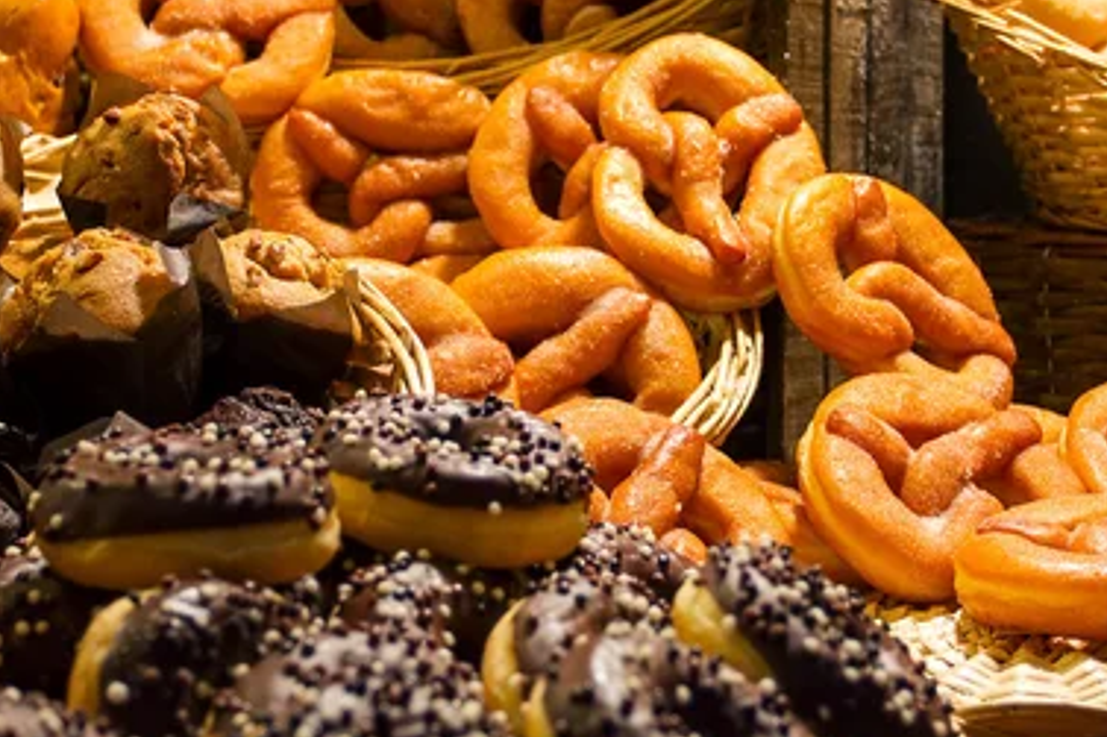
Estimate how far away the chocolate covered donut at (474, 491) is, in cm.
142.3
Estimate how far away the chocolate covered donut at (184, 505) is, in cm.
128.3
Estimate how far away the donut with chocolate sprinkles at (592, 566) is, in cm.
127.4
